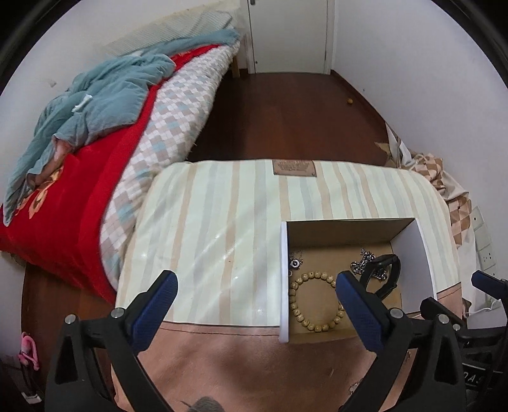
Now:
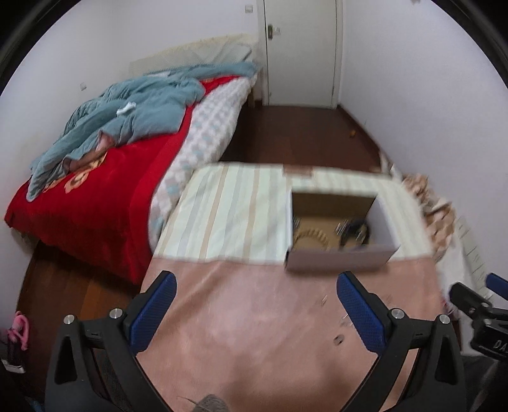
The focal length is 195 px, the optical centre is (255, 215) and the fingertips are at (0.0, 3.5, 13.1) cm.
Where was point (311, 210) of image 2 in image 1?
[316, 240]
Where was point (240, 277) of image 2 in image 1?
[220, 349]
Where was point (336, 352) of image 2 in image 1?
out of view
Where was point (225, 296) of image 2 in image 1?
[203, 370]
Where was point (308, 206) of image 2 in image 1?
[311, 235]
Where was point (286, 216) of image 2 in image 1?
[280, 253]
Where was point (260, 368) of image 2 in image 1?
out of view
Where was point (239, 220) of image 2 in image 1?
[213, 257]
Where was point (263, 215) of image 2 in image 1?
[246, 244]
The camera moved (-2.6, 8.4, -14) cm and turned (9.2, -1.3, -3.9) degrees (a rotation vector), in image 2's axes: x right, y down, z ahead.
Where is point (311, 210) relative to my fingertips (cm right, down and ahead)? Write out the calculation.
Match in image 1: (316, 240)
Lens distortion: small
Corrected for the turn = (316, 240) rotated by (-9.2, 1.3, 3.9) degrees = (320, 278)
Disparity in y = 278 - 210 = 68 px
Pixels from centre = 278 - 215 = 63 px
Depth = (focal length * move down - pixels from centre * move ahead) / disparity = (195 * 8.4 - 63 * (-14)) / 68 = (1638 - (-882)) / 68 = 2520 / 68 = 37.1 cm
Right of the camera: about 11.0 cm
Down from the camera: about -1.0 cm
From the fingertips = (right, down, depth) - fingertips = (11.0, -1.0, 37.1) - (0.0, 3.5, 13.1) = (11.0, -4.5, 24.0) cm
Between the fingers? no
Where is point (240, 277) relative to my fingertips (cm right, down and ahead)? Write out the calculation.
Match in image 1: (220, 349)
Lens distortion: too large to triangulate
Depth by eye: about 30.4 cm
Right of the camera: about -2.4 cm
Down from the camera: about 10.2 cm
From the fingertips = (right, down, depth) - fingertips = (-2.4, 10.2, 30.4) - (0.0, 3.5, 13.1) = (-2.4, 6.7, 17.3) cm
Between the fingers? no
